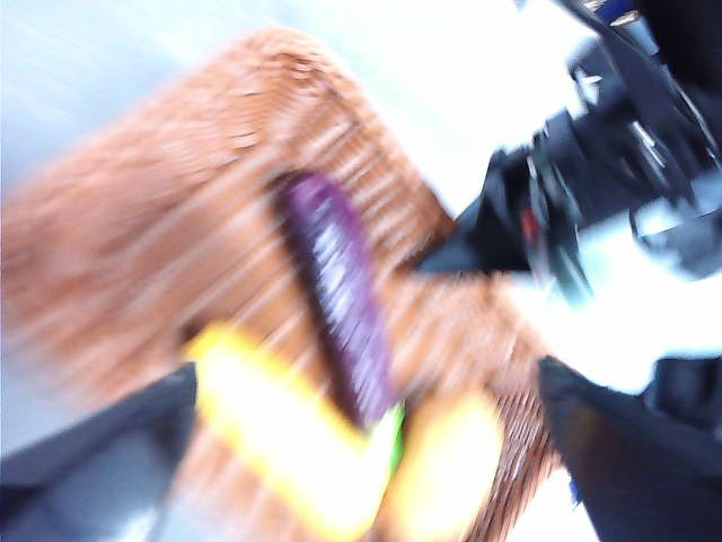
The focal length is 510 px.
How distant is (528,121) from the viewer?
1.970 feet

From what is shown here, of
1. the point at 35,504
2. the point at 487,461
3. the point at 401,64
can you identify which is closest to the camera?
the point at 35,504

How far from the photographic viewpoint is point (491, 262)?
0.28 meters

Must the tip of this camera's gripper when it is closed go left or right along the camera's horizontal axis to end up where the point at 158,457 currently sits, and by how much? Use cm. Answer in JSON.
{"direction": "left", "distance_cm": 3.8}

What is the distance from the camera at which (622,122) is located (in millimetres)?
245

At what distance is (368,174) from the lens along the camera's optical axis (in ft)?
1.08

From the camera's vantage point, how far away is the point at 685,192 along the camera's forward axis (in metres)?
0.24

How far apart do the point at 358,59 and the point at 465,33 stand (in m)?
0.17

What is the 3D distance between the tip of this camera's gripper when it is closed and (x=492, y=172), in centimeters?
18.3

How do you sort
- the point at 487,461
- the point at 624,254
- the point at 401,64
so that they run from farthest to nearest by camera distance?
the point at 401,64 > the point at 624,254 > the point at 487,461

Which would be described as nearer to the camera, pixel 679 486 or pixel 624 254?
pixel 679 486

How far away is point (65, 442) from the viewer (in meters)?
0.08

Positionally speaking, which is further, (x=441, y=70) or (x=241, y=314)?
(x=441, y=70)

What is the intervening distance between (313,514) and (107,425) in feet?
0.12

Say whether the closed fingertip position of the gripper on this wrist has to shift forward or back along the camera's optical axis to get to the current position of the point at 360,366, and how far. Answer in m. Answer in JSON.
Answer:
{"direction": "forward", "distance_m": 0.143}

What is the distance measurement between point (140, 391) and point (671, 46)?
9.94 inches

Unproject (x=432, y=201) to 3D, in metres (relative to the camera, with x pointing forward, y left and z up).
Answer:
(0.325, -0.040, 0.045)

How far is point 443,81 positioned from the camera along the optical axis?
1.824ft

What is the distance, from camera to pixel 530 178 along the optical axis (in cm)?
26.8

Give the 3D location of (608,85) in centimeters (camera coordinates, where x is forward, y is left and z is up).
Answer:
(24.5, -11.3, 8.9)

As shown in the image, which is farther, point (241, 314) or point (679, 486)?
point (241, 314)

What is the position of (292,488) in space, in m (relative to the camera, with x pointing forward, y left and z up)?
(0.069, 0.010, -0.029)

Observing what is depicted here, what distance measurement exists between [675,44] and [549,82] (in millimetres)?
451

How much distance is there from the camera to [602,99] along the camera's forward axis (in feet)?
0.81

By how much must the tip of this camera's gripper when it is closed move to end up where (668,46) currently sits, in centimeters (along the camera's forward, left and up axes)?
(9.6, -13.3, 12.7)

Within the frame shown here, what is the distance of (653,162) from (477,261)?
0.313 feet

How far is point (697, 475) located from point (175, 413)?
8.5 centimetres
